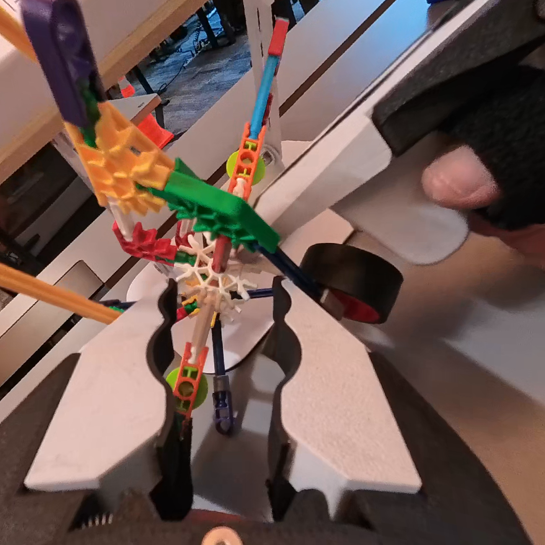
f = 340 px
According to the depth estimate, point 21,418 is 63 millimetres from the camera.
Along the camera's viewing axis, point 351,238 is 247 millimetres out.
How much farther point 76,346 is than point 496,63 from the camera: 194 millimetres.
